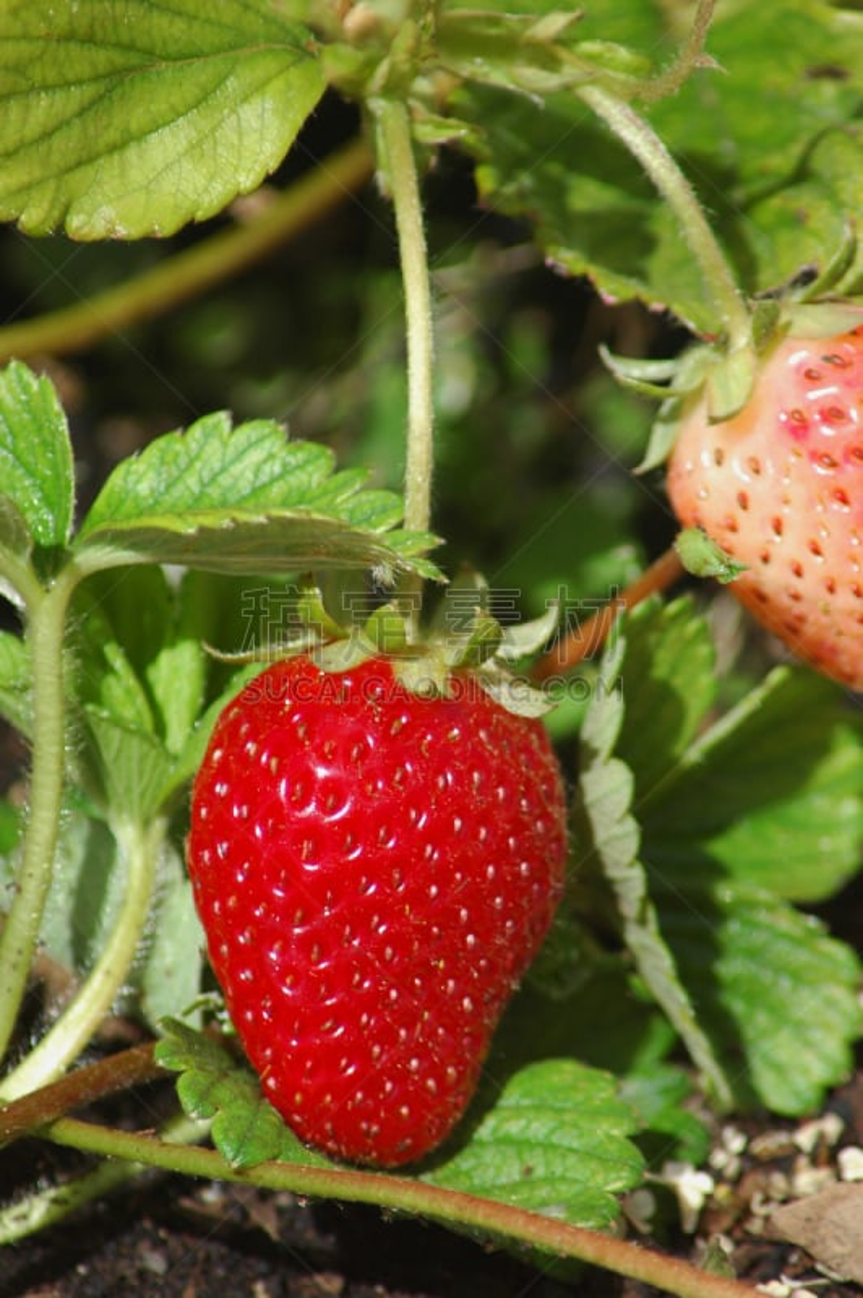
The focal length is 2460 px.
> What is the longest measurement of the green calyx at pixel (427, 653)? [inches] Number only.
1.0
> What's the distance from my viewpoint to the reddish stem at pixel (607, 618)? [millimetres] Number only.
223
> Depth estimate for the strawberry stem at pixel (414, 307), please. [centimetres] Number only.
19.8
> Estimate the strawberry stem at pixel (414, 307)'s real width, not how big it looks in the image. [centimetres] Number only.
0.2
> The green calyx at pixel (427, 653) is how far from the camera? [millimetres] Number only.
191
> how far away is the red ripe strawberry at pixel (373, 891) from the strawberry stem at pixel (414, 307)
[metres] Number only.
0.048
